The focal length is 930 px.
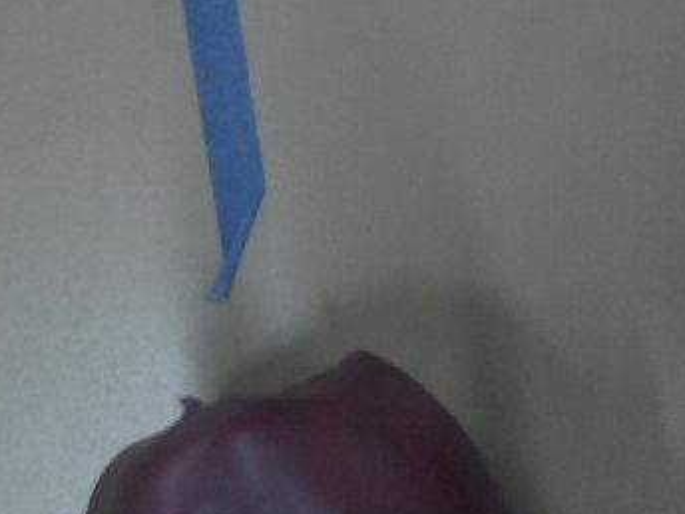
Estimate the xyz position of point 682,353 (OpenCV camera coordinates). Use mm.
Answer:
(58, 17, 164)

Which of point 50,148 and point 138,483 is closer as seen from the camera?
point 138,483

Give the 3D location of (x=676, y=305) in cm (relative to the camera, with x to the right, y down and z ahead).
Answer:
(5.7, 0.9, 16.4)

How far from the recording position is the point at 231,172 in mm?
171

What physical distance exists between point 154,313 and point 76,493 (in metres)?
0.040

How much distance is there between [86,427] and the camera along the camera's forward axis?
177 mm

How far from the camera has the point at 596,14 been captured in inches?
6.38

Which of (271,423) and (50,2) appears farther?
(50,2)

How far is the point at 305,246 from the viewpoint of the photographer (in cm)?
17.0

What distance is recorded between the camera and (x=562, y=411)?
0.547ft

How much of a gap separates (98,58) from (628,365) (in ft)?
0.362

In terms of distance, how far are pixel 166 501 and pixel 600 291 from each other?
0.275ft

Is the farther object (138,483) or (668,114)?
(668,114)

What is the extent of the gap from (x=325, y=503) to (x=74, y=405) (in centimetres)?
7.2

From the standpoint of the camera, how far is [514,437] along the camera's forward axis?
0.551 feet

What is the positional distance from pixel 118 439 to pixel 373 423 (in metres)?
0.064

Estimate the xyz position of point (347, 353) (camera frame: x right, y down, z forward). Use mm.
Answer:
(1, 18, 170)

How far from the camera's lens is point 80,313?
17.6 cm

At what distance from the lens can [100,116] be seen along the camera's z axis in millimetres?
173

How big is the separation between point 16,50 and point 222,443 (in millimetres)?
91

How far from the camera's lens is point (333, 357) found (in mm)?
171
